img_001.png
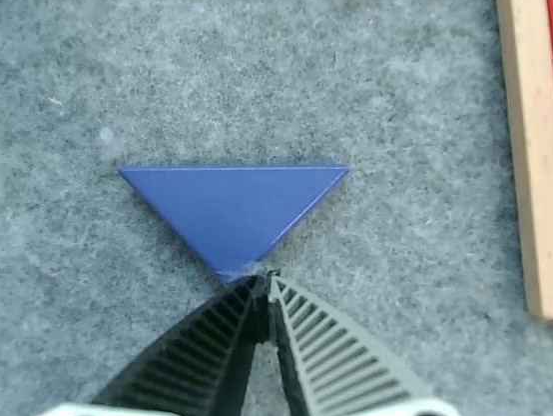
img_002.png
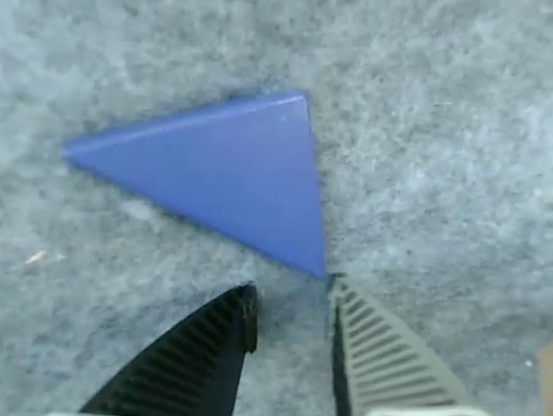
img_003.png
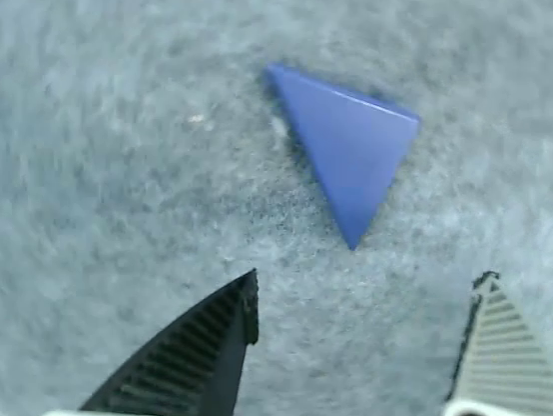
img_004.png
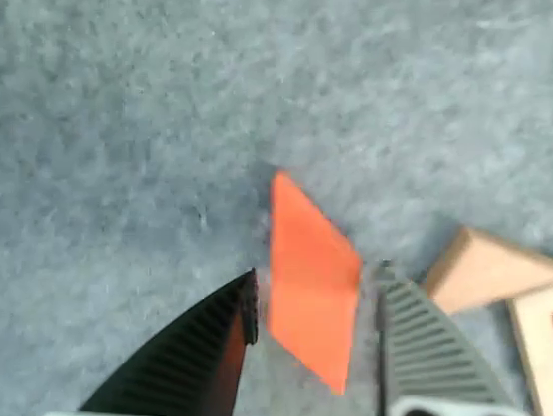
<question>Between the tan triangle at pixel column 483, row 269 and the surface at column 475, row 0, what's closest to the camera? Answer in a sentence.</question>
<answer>Comparing how far the tan triangle at pixel column 483, row 269 and the surface at column 475, row 0 are from the camera, the nearer is the surface at column 475, row 0.</answer>
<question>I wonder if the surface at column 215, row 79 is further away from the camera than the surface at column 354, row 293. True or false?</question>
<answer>false</answer>
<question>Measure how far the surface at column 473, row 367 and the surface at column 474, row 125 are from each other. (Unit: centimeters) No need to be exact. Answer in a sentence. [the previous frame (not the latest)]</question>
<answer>The surface at column 473, row 367 and the surface at column 474, row 125 sit about 8 cm from each other.</answer>
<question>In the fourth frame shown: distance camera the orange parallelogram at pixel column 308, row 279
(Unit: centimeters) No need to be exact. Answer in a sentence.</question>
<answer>The depth at the orange parallelogram at pixel column 308, row 279 is 13 cm.</answer>
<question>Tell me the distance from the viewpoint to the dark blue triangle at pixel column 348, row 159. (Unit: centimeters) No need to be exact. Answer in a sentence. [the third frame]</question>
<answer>The distance from the camera to the dark blue triangle at pixel column 348, row 159 is 13 cm.</answer>
